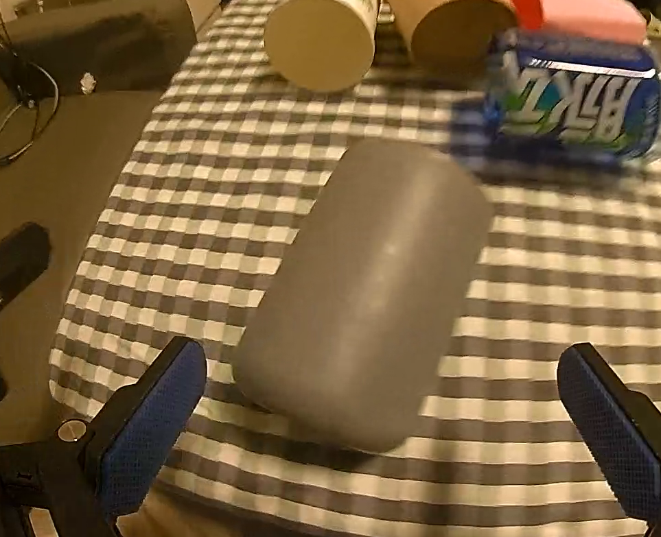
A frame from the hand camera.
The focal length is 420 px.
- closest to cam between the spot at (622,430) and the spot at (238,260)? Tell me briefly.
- Pretty sure it's the spot at (622,430).
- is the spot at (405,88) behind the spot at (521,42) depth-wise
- Yes
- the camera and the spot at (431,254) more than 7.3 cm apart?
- Yes
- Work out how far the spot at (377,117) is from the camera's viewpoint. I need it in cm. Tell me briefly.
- 24.5 cm.
